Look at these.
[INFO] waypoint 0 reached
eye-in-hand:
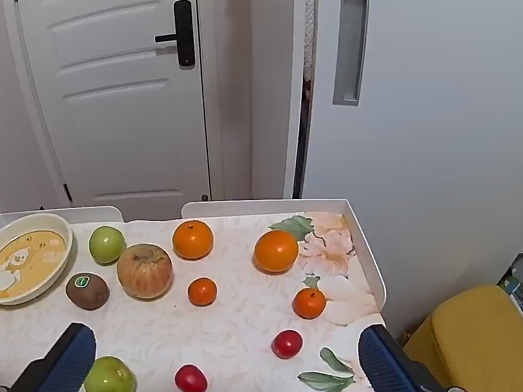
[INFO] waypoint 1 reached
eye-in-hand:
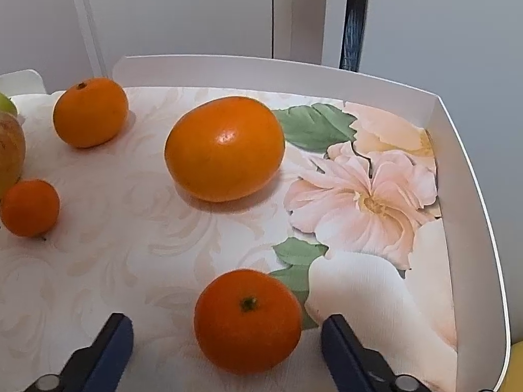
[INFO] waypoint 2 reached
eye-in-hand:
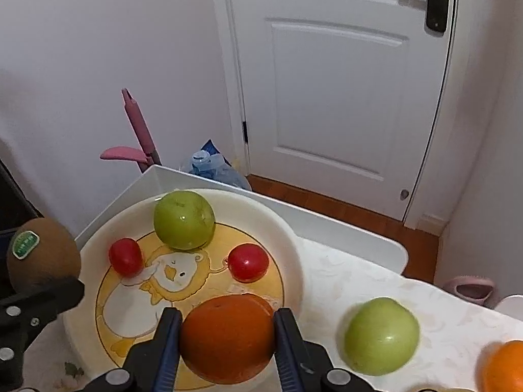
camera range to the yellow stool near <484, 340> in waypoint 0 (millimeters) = 605
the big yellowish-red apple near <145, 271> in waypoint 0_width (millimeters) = 72
